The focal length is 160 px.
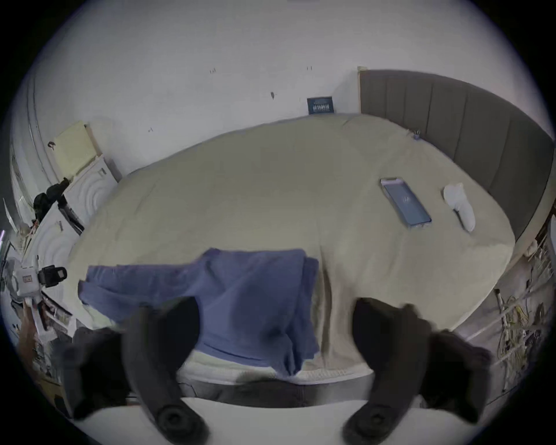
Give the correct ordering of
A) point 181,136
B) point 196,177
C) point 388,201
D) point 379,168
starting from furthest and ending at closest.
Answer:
point 181,136
point 196,177
point 379,168
point 388,201

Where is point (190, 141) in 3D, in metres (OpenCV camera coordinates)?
(-0.664, -0.615, 1.041)

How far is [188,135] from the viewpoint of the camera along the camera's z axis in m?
1.002

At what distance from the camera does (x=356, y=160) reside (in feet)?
1.518

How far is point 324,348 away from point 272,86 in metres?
1.248

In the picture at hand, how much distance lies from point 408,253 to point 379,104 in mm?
837

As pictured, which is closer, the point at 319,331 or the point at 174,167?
the point at 319,331

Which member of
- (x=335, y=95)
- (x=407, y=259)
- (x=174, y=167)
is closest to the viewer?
(x=407, y=259)

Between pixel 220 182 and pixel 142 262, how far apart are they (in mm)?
337

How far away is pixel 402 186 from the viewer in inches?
13.58

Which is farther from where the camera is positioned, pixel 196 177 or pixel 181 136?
pixel 181 136

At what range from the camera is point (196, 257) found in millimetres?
307

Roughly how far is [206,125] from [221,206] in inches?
36.81

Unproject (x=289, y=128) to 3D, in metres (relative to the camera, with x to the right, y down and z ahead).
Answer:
(0.067, -0.559, 0.874)

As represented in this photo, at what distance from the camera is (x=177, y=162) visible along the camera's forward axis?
0.836 metres

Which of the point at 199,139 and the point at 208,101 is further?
the point at 199,139

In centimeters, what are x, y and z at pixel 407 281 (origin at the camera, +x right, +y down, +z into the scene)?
(21.0, 9.6, 20.4)

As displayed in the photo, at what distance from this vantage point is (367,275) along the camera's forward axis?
0.754 ft

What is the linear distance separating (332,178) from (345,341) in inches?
14.85

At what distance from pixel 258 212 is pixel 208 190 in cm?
22.6

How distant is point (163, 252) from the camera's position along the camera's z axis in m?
0.327

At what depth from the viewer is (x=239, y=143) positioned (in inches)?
32.07

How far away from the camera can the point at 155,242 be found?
0.357 m
